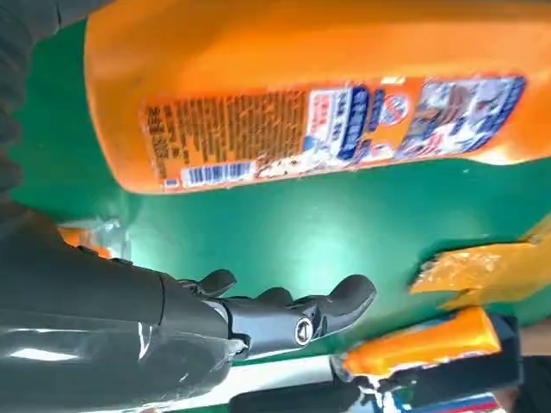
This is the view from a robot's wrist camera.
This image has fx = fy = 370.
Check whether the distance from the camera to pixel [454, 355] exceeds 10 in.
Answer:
Yes
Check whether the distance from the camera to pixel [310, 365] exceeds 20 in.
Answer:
Yes
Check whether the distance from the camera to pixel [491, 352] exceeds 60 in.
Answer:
No
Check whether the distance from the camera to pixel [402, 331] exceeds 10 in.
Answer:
Yes
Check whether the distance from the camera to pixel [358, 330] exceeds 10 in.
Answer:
Yes
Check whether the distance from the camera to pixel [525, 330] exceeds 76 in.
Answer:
No
